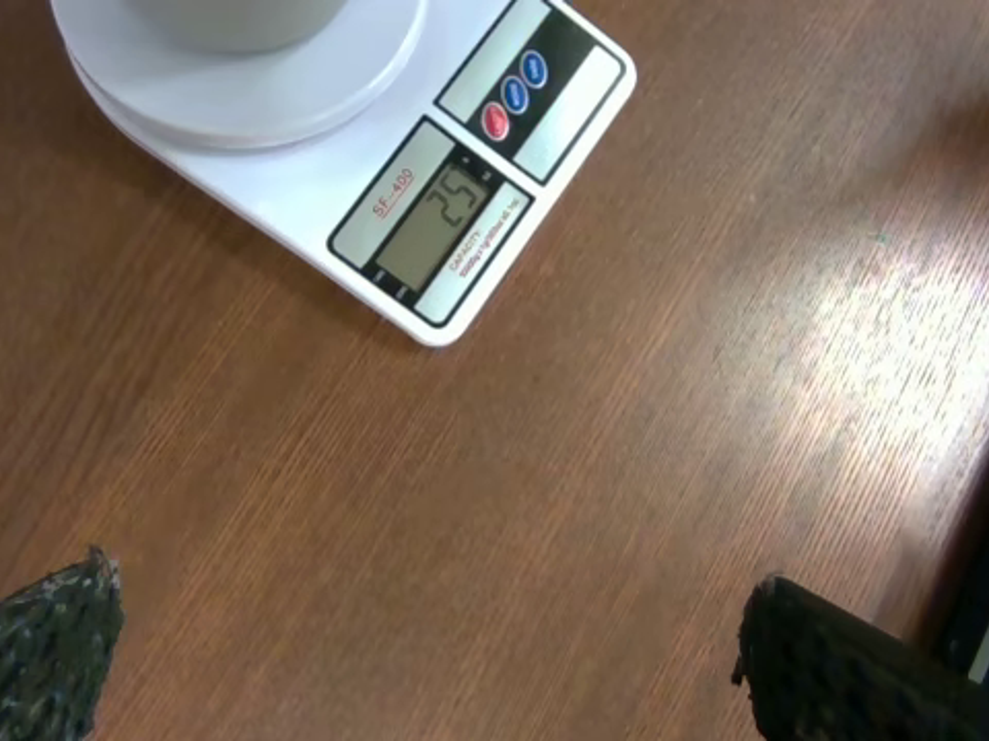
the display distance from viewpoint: 10.4 inches.
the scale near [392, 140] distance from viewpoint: 10.4 inches.
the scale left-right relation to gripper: Left.
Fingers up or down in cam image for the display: Up.
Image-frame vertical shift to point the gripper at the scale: Up.
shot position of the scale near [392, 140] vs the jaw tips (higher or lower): Higher.
